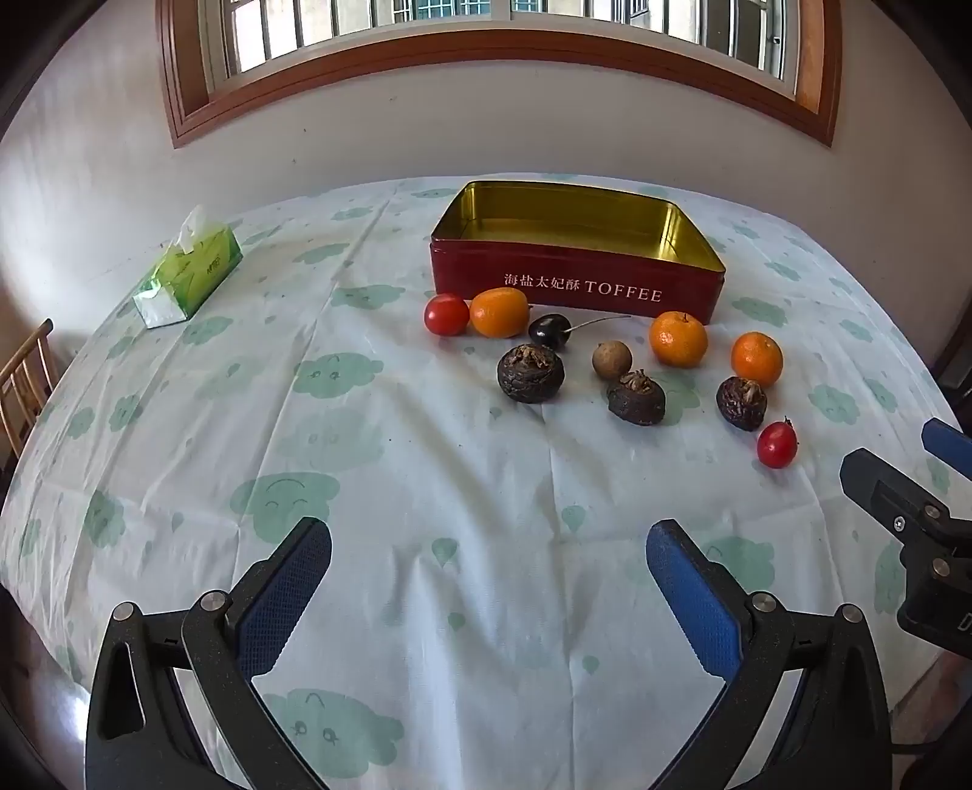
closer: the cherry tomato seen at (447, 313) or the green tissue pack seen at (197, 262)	the cherry tomato
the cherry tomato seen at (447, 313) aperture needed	3 cm
